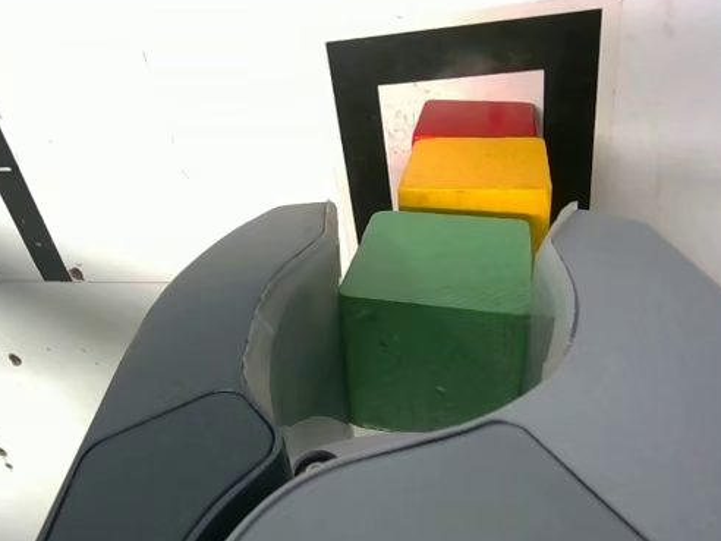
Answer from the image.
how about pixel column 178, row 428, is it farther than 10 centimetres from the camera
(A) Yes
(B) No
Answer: B
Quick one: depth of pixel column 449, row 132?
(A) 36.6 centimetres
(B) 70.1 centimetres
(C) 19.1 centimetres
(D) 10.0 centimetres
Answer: C
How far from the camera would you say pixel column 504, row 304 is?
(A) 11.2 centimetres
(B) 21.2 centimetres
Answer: A
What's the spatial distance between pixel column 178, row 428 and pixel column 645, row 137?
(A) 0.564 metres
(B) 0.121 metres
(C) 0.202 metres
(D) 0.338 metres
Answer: C
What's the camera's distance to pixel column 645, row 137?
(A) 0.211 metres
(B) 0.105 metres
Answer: A
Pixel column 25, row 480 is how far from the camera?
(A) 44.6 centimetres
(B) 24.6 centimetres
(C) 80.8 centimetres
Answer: A
